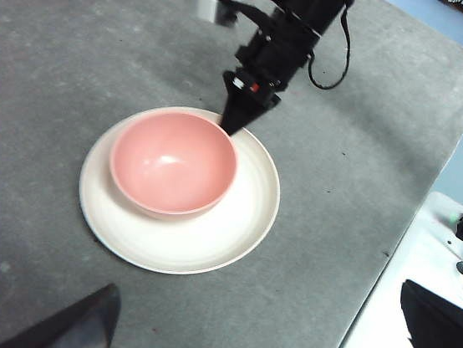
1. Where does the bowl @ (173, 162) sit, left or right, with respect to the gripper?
left
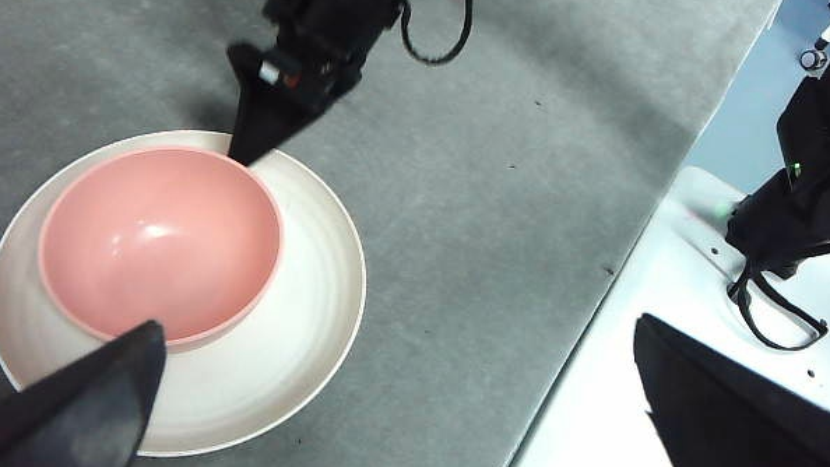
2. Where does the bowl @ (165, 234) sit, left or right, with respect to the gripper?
left
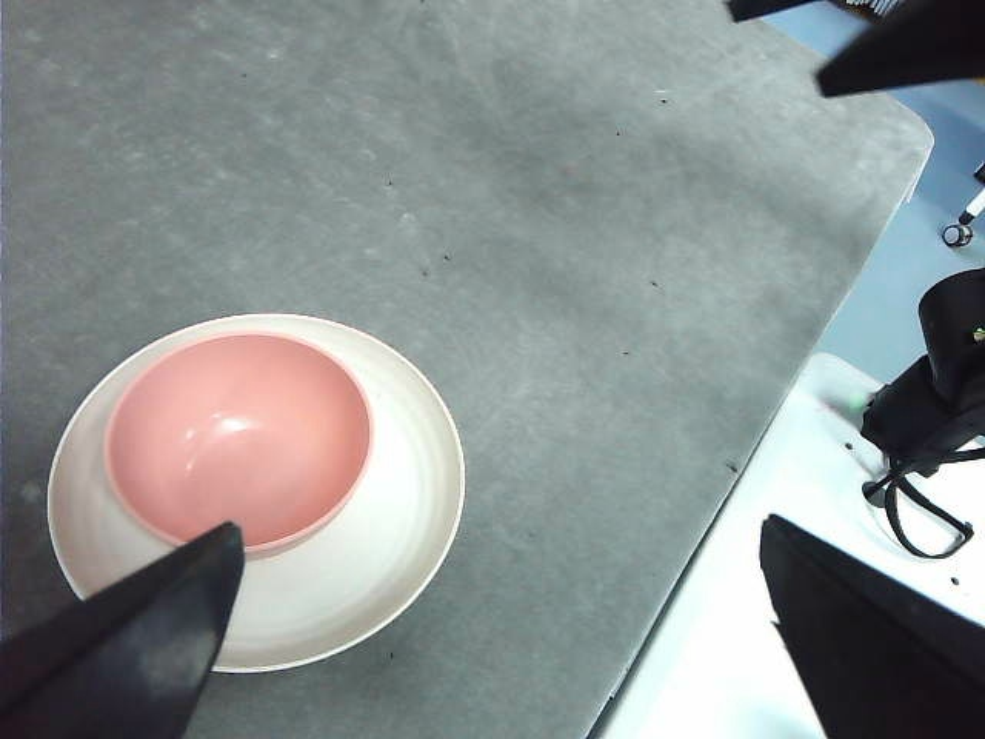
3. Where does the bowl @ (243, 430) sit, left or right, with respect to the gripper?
left
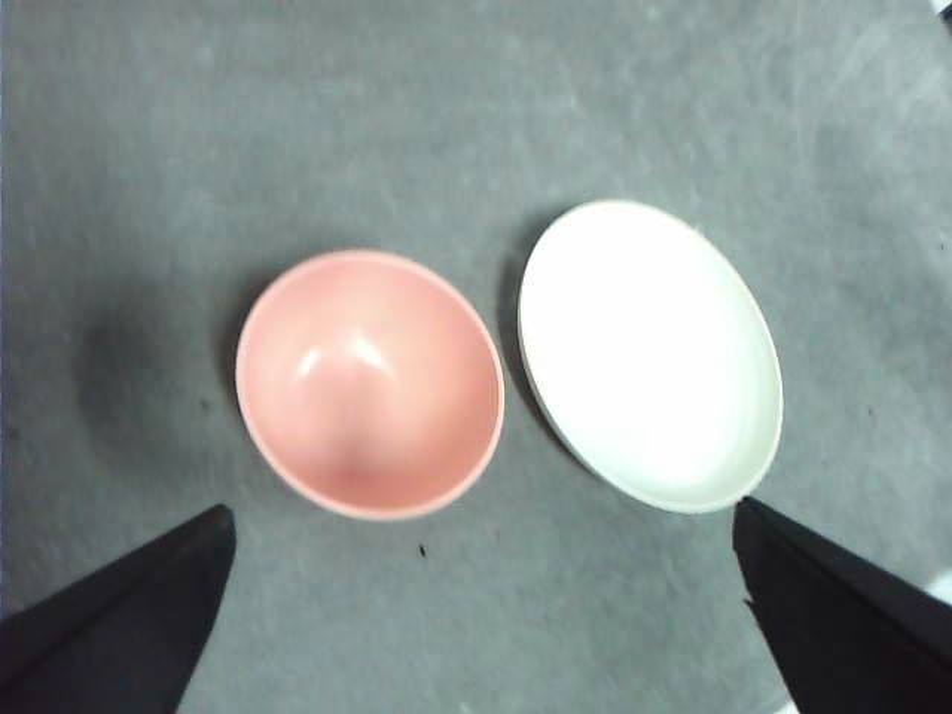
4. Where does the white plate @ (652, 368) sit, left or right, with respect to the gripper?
right
